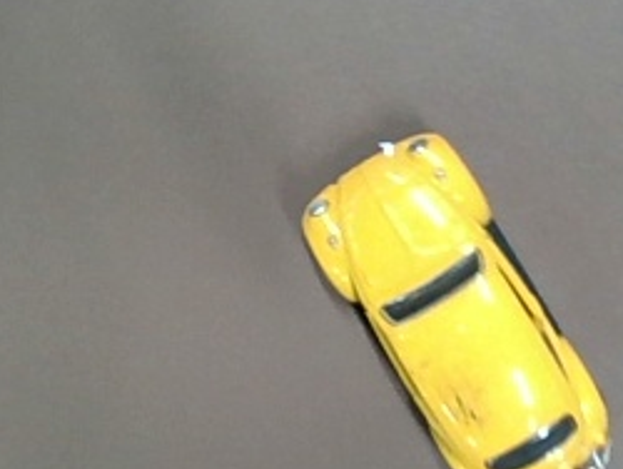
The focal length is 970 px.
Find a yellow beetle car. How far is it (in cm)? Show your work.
Location: (404, 235)
Endpoints: (397, 374), (532, 284)
Size in the image = √((532 - 397)² + (374 - 284)²) = 162 px
Real size ≈ 4.2 cm
Distance = focal length · real size / size in the image = 970 · 4.2 / 162 = 25.1 cm
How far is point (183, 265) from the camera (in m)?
0.279
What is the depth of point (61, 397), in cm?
28.6
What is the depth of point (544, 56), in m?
0.268
